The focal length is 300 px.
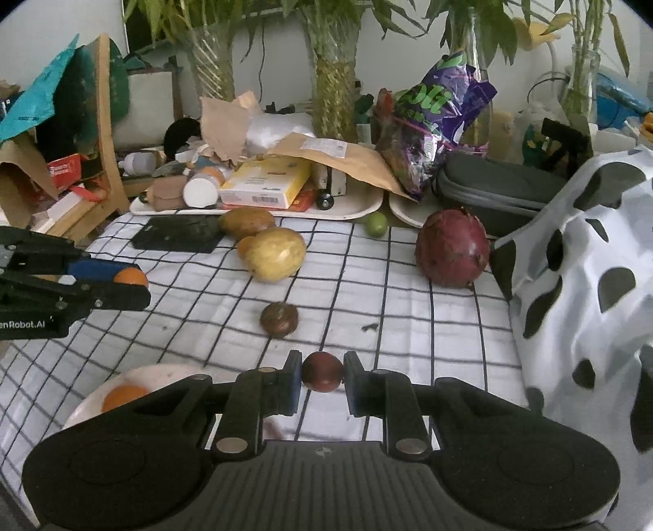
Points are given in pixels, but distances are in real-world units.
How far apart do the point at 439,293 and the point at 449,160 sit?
0.622 ft

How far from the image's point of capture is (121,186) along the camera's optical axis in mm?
759

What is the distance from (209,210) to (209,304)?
0.17 meters

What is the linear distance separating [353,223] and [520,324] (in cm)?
23.3

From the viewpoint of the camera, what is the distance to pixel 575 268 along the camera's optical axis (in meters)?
0.20

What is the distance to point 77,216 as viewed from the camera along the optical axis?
1.994 ft

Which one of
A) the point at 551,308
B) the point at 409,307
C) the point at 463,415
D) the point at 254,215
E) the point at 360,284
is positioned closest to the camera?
the point at 463,415

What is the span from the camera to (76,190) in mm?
613

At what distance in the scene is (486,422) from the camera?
6.0 cm

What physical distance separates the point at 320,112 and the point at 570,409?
20.19 inches

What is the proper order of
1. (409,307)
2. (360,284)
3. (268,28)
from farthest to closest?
1. (268,28)
2. (360,284)
3. (409,307)

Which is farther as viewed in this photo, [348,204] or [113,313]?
[348,204]

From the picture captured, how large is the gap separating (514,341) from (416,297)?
10.5 centimetres

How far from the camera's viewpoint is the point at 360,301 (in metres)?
0.29

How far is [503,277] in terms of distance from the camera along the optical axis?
288 millimetres

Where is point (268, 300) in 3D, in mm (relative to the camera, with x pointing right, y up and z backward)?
(-53, -16, -296)

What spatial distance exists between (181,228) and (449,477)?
0.42 metres

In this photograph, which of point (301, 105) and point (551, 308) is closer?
point (551, 308)

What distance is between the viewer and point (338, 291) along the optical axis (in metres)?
0.30

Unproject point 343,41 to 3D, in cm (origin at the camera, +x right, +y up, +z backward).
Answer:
(3.2, 36.0, -34.9)

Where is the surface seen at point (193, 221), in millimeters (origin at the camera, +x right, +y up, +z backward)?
(-179, 88, -393)

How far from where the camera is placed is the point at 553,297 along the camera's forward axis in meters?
0.21

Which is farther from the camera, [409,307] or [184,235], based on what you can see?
[184,235]
